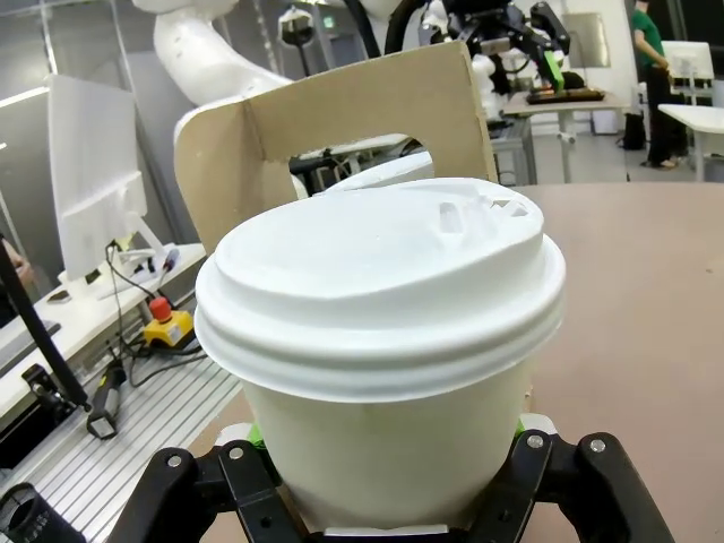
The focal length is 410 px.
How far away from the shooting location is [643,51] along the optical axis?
8.714 feet

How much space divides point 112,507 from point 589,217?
752mm

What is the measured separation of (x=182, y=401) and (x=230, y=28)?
4171 millimetres

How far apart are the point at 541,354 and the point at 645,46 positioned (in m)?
3.952

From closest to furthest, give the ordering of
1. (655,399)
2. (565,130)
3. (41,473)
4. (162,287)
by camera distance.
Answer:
(655,399), (41,473), (162,287), (565,130)

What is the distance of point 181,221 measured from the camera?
355.6 cm

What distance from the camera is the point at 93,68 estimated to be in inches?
102.15

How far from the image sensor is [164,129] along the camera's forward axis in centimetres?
328.3

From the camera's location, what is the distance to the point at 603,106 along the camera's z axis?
1.413 m

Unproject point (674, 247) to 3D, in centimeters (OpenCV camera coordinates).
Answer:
(36.0, -3.9, 37.7)

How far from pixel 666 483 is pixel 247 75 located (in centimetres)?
68.9

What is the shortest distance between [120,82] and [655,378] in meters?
3.909

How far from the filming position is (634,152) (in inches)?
147.37

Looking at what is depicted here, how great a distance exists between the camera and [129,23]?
2.768m

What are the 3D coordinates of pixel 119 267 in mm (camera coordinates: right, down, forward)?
(-632, -35, 948)

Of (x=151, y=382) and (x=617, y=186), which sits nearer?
(x=617, y=186)

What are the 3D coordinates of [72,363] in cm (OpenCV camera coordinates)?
(-54.8, 15.7, 63.7)

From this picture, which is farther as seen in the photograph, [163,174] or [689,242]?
[163,174]

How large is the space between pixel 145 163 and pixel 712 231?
377.0 cm

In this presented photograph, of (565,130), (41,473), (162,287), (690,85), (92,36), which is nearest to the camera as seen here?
(41,473)

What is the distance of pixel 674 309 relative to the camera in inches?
11.44

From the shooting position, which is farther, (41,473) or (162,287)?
(162,287)

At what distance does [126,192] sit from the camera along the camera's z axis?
0.850 meters
